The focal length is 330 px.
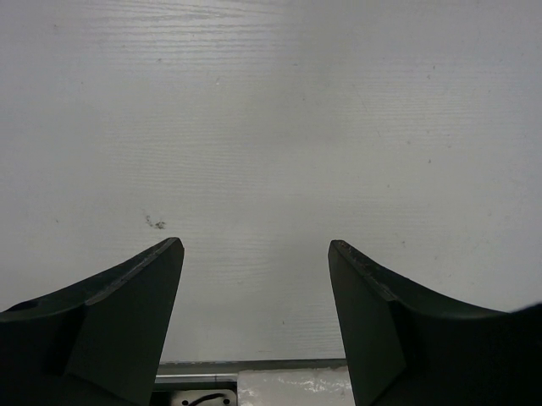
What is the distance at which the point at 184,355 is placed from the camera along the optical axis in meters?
0.31

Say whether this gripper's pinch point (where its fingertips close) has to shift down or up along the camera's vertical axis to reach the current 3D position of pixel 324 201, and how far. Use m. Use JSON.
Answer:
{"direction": "up", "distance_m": 0.023}

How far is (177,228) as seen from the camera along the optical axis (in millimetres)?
278

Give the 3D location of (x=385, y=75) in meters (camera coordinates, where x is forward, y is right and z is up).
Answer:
(0.256, 0.092, 0.103)

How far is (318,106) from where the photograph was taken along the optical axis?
259 millimetres

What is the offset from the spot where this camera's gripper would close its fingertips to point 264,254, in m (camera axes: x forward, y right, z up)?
(0.139, 0.003, -0.023)

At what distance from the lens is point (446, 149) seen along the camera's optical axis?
0.895 ft

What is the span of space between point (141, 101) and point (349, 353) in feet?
0.74

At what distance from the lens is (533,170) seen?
28.1 cm

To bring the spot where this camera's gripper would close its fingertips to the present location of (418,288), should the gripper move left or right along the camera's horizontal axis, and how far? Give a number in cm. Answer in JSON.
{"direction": "right", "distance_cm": 4.6}

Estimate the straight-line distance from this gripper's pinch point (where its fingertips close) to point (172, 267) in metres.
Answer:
0.04

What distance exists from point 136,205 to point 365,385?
0.23 meters

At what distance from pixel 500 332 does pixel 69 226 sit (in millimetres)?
301

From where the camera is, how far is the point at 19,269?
0.28 metres

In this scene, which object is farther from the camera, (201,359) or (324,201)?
(201,359)

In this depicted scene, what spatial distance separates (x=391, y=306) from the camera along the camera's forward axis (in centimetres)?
7.7

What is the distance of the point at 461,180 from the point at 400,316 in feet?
0.83

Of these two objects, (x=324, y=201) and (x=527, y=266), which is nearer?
(x=324, y=201)

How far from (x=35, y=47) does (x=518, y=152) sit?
390 millimetres

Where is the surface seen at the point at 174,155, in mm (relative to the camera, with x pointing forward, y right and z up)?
(263, -74, 42)

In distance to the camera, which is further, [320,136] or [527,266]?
[527,266]

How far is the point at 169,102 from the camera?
0.25 meters

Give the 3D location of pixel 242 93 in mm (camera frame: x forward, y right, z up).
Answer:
(254, -19, 88)

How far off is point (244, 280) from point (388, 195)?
144 mm

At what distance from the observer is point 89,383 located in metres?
0.07
